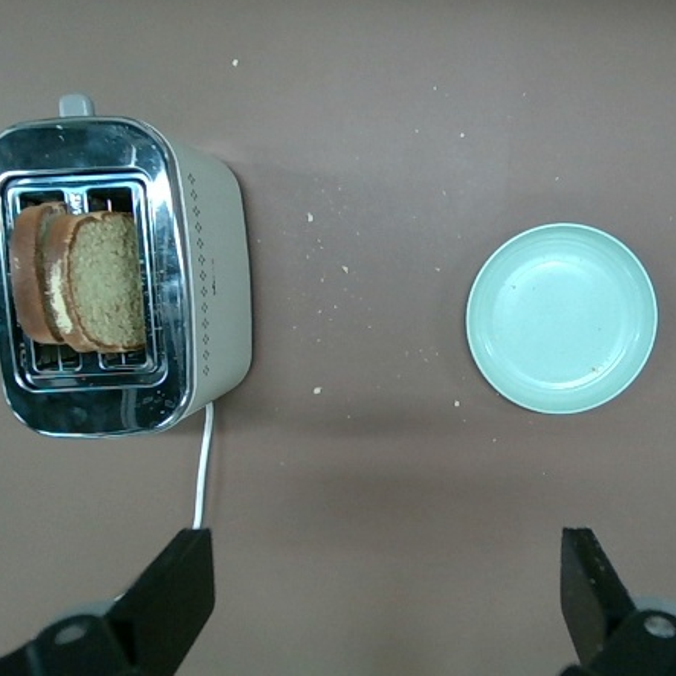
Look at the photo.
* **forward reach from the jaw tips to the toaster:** 35.9 cm.
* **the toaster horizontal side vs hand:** Left.
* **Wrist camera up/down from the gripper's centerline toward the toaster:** Up.
